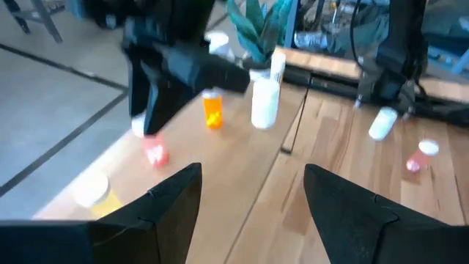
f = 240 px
* **the white bottle at (266, 90) lateral position vs fingertips (m; count right as positive):** +0.026
* **forward gap from fingertips along the gripper's pointing direction to the small bottle at (427, 150) (m):** 0.277
* **forward gap from fingertips along the gripper's pointing direction to the white bottle at (266, 90) (m):** 0.193
* **L/R offset from the fingertips to the small bottle at (427, 150) (m; positive means right):** +0.320
